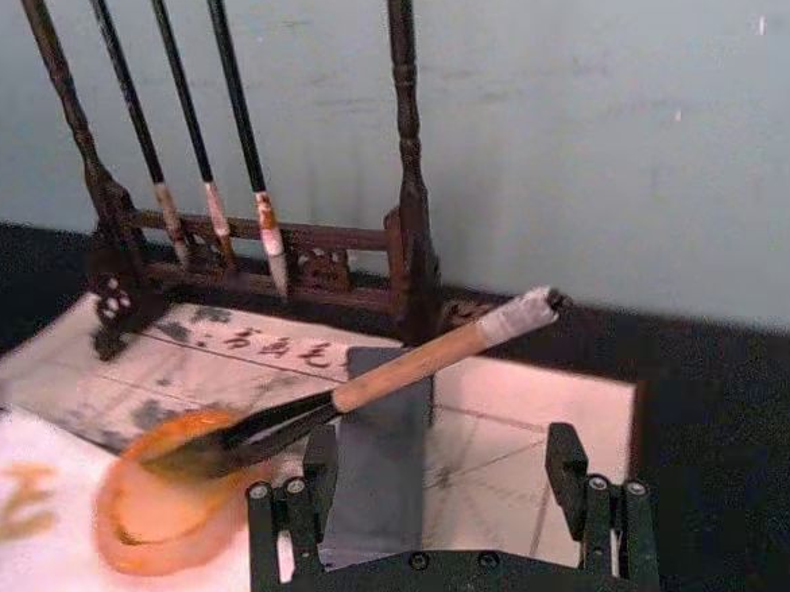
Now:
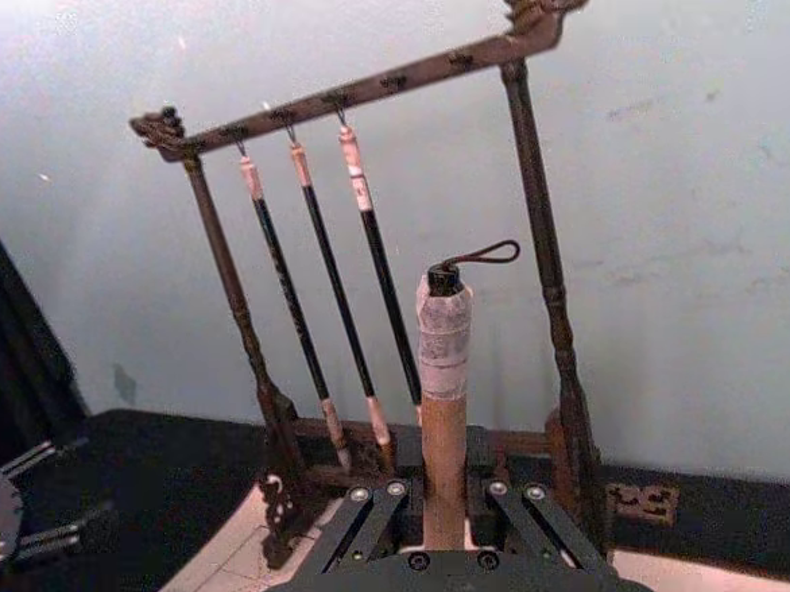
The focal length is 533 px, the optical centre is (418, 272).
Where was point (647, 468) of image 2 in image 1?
[488, 291]
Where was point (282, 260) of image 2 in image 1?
[103, 6]
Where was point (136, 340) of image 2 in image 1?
out of view
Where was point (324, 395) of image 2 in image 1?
[158, 179]
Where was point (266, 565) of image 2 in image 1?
[96, 357]
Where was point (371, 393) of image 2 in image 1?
[209, 177]
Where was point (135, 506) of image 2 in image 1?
out of view
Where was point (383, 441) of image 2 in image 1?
[222, 233]
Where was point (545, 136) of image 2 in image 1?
out of view
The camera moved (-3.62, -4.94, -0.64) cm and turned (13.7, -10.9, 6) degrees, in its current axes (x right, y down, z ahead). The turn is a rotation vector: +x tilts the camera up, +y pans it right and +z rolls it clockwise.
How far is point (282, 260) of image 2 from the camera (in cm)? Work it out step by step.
Match in image 1: (103, 6)
Lens distortion: small
Without the rotation = (103, 6) rotated by (-13.7, 10.9, -6) degrees = (229, 189)
Parallax in y = 189 - 260 = -71 px
Pixels from centre = 189 - 272 = -83 px
Depth = (focal length * move down - pixels from centre * move ahead) / parallax = (533 * (-4.94) - (-83) * (-0.64)) / (-71) = (-2633.02 - 53.12) / (-71) = -2686.14 / (-71) = 37.8 cm
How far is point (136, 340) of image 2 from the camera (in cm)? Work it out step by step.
Match in image 1: out of view, so can't triangulate
Depth: about 76.6 cm
